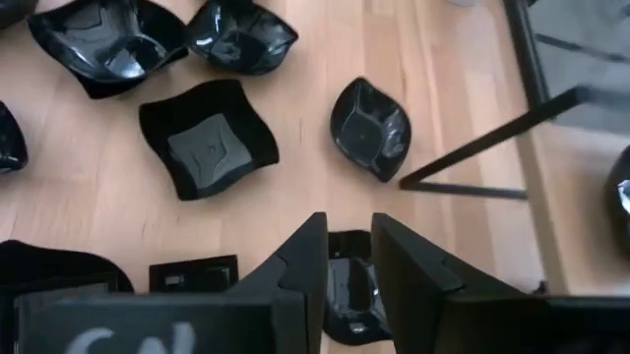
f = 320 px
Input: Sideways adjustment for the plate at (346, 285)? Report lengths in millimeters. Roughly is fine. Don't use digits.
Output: Seventeen millimetres to the right.
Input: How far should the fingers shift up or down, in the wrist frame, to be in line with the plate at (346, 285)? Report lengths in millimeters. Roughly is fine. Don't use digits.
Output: One hundred twenty-two millimetres down.
